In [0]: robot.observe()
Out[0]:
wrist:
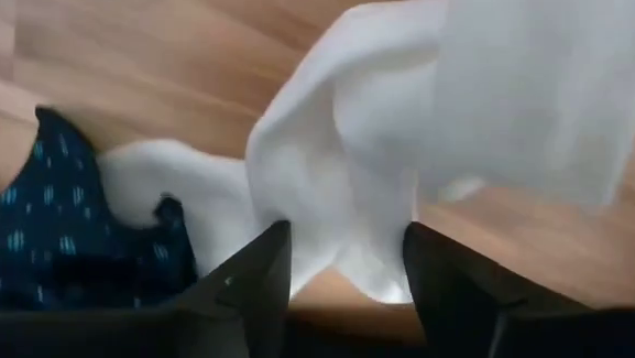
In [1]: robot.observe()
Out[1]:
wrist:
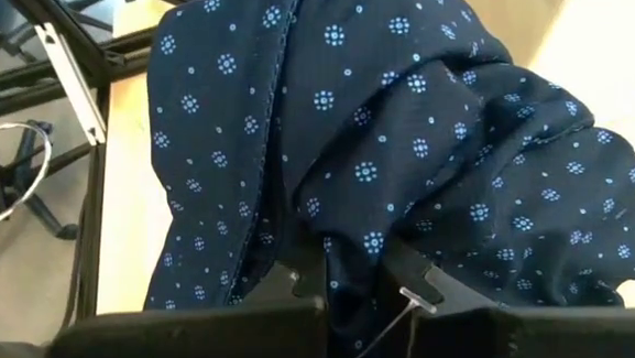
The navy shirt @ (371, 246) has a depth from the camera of nine centimetres.
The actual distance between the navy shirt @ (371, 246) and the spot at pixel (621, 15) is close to twenty-six centimetres.
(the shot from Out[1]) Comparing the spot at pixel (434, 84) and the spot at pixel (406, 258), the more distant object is the spot at pixel (434, 84).
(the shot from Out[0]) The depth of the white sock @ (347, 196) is twelve centimetres.
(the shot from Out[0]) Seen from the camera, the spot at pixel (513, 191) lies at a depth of twelve centimetres.
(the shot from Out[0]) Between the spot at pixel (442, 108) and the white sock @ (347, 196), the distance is four centimetres.
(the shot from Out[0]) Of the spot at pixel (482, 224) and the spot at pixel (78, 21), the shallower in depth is the spot at pixel (78, 21).
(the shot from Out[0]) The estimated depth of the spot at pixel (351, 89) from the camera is ten centimetres.
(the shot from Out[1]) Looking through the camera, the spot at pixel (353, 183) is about ten centimetres away.
